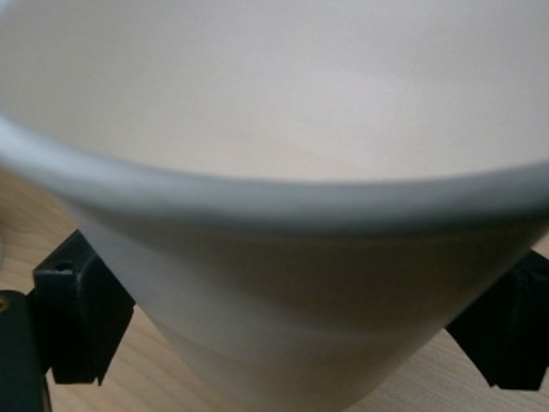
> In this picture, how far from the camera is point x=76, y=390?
Close to 0.163 metres.
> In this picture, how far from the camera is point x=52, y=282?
Close to 0.061 metres.
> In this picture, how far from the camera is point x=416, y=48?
Close to 0.083 metres.
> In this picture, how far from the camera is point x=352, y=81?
Close to 0.085 metres.
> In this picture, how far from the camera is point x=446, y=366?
Close to 0.173 metres.
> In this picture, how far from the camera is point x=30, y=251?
Close to 0.215 metres.
